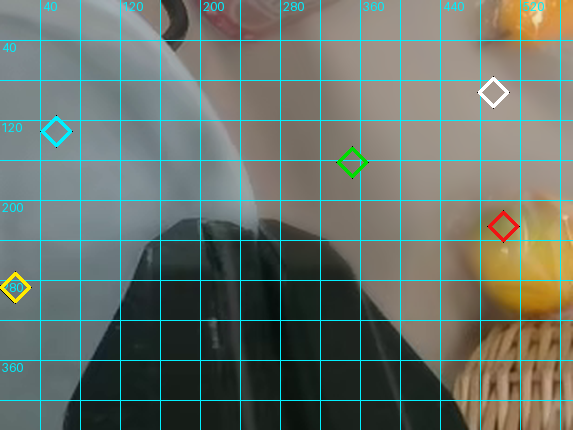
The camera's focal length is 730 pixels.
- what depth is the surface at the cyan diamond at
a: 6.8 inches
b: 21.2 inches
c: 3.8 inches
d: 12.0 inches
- c: 3.8 inches
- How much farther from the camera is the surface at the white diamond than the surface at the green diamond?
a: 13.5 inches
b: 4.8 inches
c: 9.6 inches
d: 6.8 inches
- b: 4.8 inches
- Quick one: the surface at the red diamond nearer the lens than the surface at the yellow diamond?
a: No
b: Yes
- a: No
